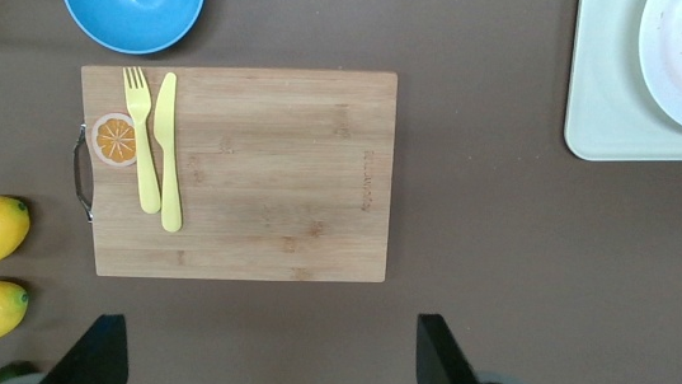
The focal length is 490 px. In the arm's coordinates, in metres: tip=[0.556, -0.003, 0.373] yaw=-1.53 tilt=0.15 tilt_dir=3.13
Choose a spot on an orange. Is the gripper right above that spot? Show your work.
Orange: pixel (112, 132)
Going straight down, the gripper lands at: (296, 114)
Error right in the picture ≈ -0.195 m
Error up in the picture ≈ -0.014 m
Picture right, in the arm's axes = (cos(yaw), sin(yaw)) = (cos(-1.53), sin(-1.53)) = (0.041, -0.999)
Picture up, in the arm's axes = (-sin(yaw), cos(yaw)) = (0.999, 0.041)
Move = error right * picture right + error up * picture up = -0.195 * (0.041, -0.999) + (-0.014) * (0.999, 0.041) = (-0.022, 0.194) m
Target = tip + move = (0.556, -0.003) + (-0.022, 0.194) = (0.534, 0.191) m
Length of the move = sqrt((-0.022)^2 + 0.194^2) = 0.195 m
Lined up (within 0.02 m)? 0.195 >= 0.02, so no
